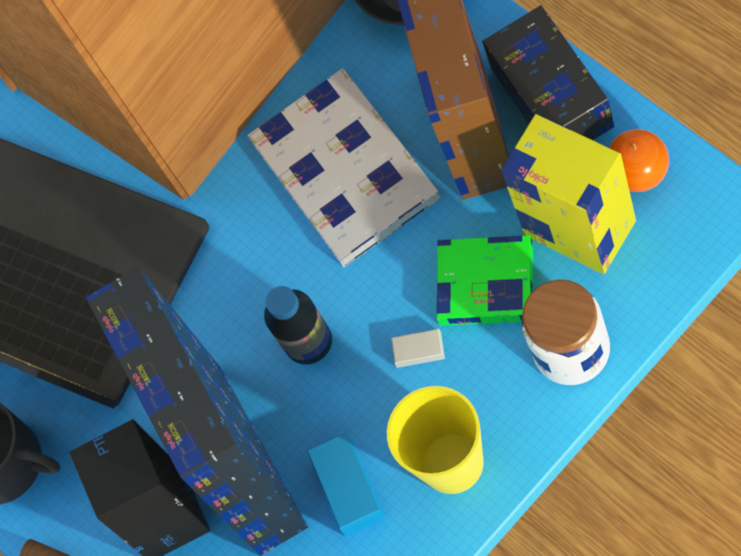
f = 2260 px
> What depth would a depth sensor at the camera report for the box at x=483, y=279? Answer in a sentence.
I'd say 2.24 m.
> Checking: how far is the mug at x=19, y=457 from my camera right now? Tell me briefly.
2.22 m or so.
> The spot at x=628, y=77 or the jar at x=565, y=332: which one is nearer the camera? Answer in a sentence.
Pretty sure it's the jar at x=565, y=332.
> What's the extra depth of the spot at x=723, y=325 beyond the spot at x=355, y=303? Tell me briefly.
By about 0.65 m.
